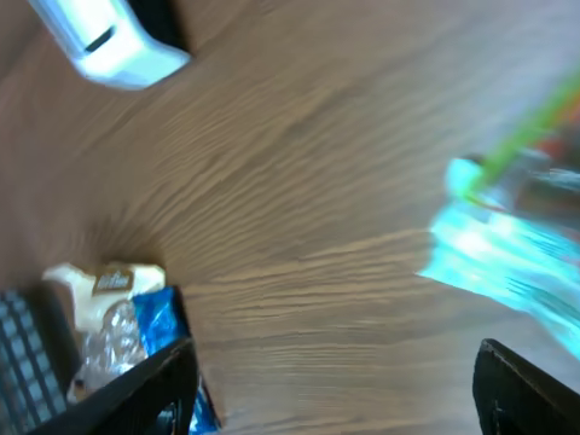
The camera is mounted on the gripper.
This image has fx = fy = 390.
Can you see if the blue packet at (158, 313) is left of the fingertips? Answer yes or no. -> Yes.
What's the z-distance of the blue packet at (158, 313) from the camera? In m, please. -> 0.457 m.
